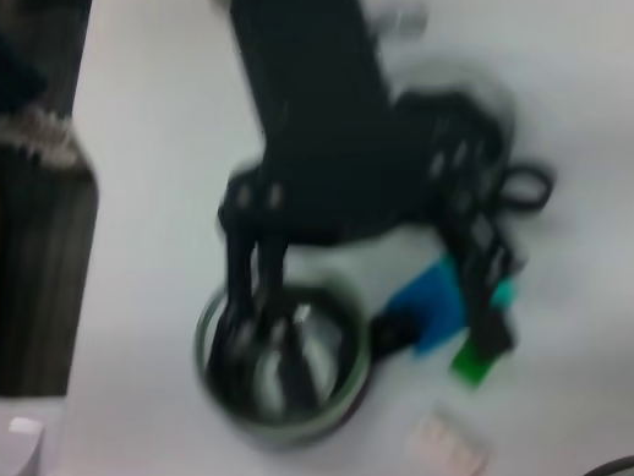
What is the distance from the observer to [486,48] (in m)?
0.416

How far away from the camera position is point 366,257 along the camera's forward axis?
37.4 centimetres

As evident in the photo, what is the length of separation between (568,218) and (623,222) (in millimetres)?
26

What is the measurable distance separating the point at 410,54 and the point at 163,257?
179mm

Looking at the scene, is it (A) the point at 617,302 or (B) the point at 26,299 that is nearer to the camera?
(A) the point at 617,302

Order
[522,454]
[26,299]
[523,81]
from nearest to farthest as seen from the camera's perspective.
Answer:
[522,454] < [523,81] < [26,299]

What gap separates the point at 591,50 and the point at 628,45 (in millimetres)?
20

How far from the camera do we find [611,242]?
0.358 meters

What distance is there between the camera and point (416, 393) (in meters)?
0.342

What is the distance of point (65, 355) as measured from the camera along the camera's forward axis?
1259mm

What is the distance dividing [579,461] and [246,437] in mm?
148

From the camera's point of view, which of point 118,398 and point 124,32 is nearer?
point 118,398

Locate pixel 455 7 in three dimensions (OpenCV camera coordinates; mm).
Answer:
(81, -134, 430)

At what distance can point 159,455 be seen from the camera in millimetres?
347

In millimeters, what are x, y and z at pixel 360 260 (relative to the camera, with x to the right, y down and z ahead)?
(22, 11, 373)

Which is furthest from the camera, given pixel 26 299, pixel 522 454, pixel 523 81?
pixel 26 299

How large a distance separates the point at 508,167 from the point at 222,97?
0.551 feet

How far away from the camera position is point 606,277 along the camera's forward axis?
0.351 m

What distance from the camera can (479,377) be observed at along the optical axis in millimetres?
334

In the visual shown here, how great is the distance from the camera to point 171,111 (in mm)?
430

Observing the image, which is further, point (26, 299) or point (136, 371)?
point (26, 299)

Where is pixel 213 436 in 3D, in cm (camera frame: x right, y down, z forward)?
(-4.8, 9.2, 34.7)

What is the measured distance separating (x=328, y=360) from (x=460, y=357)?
62mm
